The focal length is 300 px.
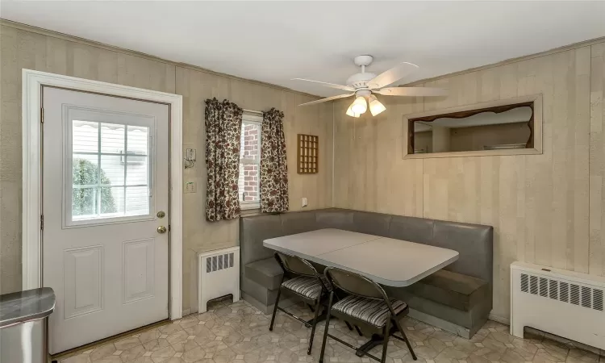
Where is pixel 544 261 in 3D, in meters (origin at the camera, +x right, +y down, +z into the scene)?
(2.12, 0.70, 2.66)

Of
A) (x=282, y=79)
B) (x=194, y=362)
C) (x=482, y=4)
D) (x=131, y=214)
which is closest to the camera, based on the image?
(x=482, y=4)

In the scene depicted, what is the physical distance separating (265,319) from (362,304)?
1157mm

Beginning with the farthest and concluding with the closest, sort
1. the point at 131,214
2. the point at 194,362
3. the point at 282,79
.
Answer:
the point at 282,79, the point at 131,214, the point at 194,362

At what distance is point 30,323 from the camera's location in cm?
184

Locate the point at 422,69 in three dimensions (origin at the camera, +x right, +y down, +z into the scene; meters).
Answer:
(1.21, -1.13, 3.07)

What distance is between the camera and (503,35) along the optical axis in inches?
90.8

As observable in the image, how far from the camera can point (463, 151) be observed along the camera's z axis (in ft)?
10.3

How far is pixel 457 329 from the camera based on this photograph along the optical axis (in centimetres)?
265

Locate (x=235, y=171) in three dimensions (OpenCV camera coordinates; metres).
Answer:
(-0.73, -0.11, 3.29)

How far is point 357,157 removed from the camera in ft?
13.5

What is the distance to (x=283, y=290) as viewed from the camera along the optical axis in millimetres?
2807

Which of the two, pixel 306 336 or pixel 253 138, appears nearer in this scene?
pixel 306 336

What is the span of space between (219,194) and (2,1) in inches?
80.6

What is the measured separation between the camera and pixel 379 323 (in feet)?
6.68

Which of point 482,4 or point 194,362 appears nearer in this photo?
point 482,4

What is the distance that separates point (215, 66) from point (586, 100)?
3.26m

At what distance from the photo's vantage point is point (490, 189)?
9.68 feet

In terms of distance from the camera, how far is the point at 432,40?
94.7 inches

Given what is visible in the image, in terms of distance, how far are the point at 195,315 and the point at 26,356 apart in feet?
4.47

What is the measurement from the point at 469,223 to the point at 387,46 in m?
1.92

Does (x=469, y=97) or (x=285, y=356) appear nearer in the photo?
(x=285, y=356)

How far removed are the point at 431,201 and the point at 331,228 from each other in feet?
3.89
